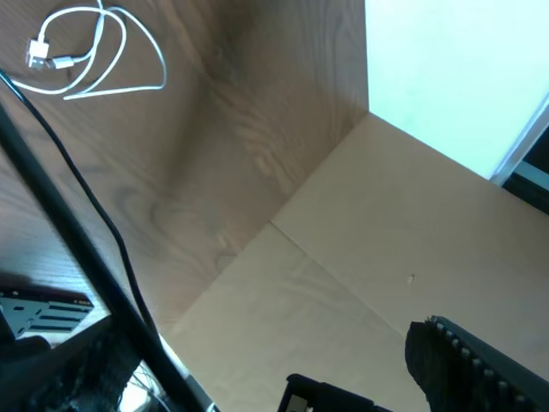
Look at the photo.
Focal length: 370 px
Who is nearer to the camera, the surface at (110, 113) or the surface at (483, 180)? Tell me briefly.
The surface at (110, 113) is nearer.
Compute the depth of the surface at (302, 104) in camera coordinates. (in centimetres) Tell me briefly.
That's 75.9 centimeters.
Work out how far the surface at (175, 198) is from the surface at (232, 161). (in centimetres) Tell me briefly.
Approximately 12.9 centimeters.
depth of the surface at (211, 308)
(in centimetres) Tell me briefly.
94.7 centimeters or so.
Distance of the surface at (477, 276) from camera < 170 centimeters?
Yes.
depth from camera for the surface at (232, 161)
(in centimetres) Tell me briefly.
It's about 70.4 centimeters away.
